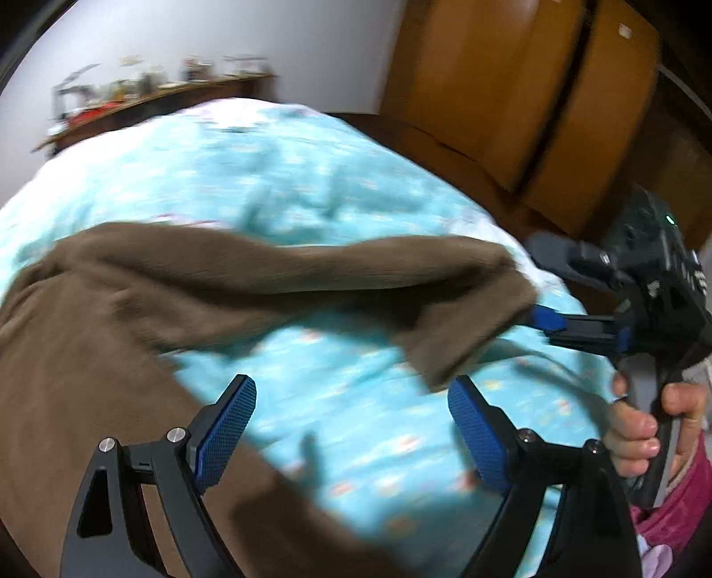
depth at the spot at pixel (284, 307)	20.8 centimeters.
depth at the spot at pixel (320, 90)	213.5 centimeters.
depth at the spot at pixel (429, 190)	35.9 centimeters.
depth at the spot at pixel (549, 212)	113.7 centimeters.
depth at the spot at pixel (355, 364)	20.5 centimeters.
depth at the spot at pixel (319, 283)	18.0 centimeters.
